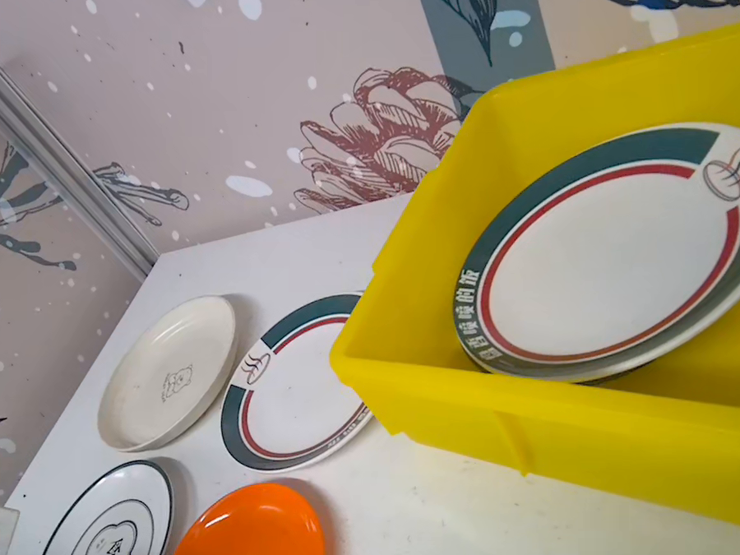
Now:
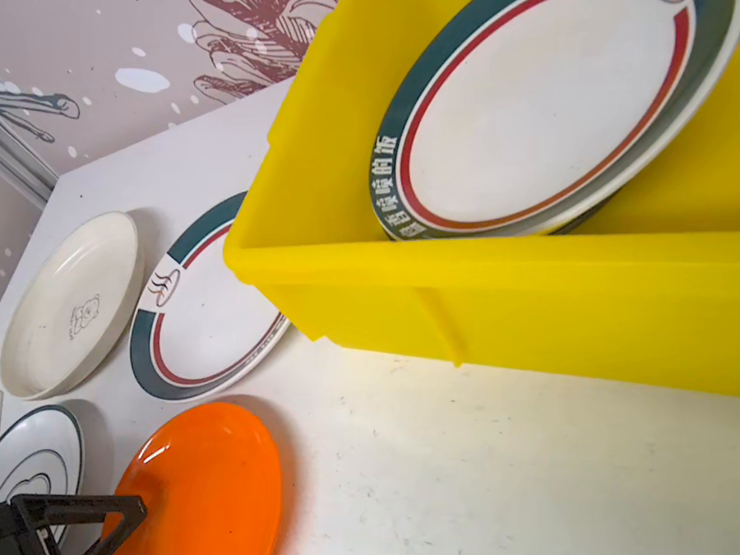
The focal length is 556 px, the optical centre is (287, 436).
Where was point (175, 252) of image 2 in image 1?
[268, 338]
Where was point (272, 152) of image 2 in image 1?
[376, 279]
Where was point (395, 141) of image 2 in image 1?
[477, 275]
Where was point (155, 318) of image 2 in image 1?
[245, 394]
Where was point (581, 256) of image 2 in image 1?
[638, 411]
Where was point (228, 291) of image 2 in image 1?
[314, 378]
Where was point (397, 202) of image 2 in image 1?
[477, 328]
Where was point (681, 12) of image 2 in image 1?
[733, 209]
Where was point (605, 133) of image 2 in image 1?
[664, 298]
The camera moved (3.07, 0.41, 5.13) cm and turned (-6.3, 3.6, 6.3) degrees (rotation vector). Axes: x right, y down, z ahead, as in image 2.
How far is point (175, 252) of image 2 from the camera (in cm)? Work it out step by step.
Match in image 1: (268, 338)
Lens distortion: small, but non-square pixels can throw off triangulation
Depth ≈ 48.3 cm
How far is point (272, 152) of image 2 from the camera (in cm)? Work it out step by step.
Match in image 1: (376, 279)
Lens distortion: small, but non-square pixels can throw off triangulation
Depth ≈ 29.7 cm
